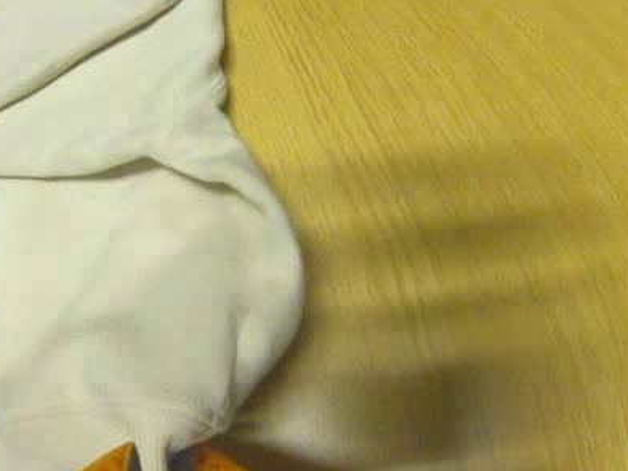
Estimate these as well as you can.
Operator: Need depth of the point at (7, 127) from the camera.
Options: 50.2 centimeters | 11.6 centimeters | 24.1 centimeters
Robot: 24.1 centimeters
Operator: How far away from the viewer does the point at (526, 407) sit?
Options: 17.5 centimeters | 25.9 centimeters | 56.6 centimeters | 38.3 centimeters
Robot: 17.5 centimeters
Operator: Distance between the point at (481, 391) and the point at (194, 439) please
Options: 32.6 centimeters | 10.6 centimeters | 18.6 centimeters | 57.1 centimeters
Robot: 10.6 centimeters
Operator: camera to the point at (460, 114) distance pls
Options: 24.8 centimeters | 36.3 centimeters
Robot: 24.8 centimeters
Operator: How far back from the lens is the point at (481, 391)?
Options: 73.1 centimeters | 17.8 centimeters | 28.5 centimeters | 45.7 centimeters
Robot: 17.8 centimeters
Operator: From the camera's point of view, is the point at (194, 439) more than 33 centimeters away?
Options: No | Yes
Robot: No
